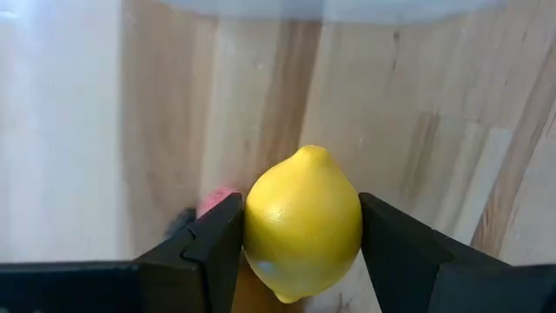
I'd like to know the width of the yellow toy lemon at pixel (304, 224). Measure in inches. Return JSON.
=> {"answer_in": 1.8}
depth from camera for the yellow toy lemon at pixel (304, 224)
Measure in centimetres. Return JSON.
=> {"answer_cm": 8.7}
